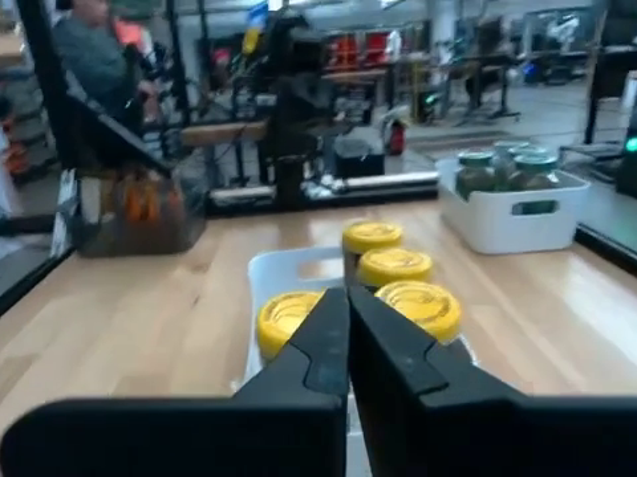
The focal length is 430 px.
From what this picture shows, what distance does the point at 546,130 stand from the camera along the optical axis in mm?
4883

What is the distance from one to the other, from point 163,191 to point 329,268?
0.307 meters

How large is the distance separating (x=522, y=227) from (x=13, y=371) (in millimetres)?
565

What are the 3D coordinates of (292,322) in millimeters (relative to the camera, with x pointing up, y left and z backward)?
(-45, 14, -231)

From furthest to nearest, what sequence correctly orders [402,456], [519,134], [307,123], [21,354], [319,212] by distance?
[519,134], [319,212], [307,123], [21,354], [402,456]

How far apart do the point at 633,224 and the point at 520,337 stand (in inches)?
119.83

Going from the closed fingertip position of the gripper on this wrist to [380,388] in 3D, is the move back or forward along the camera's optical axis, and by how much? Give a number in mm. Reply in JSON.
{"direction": "back", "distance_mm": 32}

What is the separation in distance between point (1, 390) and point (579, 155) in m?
5.048

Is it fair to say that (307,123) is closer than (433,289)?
No

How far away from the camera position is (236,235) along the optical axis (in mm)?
680

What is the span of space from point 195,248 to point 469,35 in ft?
16.919

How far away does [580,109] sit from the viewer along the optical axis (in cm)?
498.2

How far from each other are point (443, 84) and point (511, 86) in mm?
827

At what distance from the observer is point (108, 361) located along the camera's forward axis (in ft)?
1.277

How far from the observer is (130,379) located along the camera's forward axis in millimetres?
364

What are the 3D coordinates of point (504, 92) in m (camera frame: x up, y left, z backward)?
(1.724, -2.186, -5.144)

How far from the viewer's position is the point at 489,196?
52.3 cm

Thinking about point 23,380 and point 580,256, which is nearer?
point 23,380

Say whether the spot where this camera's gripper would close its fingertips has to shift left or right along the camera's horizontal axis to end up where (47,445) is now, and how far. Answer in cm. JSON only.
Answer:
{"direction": "left", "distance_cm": 2.7}

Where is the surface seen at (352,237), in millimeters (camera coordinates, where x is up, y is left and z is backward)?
(1, -26, -341)

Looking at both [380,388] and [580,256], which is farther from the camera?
[580,256]

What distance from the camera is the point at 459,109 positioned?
517.9 cm

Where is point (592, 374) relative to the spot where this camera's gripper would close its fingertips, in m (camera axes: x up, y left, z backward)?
(-0.087, -0.206, -0.232)

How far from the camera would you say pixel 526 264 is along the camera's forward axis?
520 millimetres

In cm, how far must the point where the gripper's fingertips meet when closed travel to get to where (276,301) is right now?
14.3

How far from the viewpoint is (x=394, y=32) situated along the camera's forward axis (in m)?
4.736

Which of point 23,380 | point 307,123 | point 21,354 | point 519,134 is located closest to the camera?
point 23,380
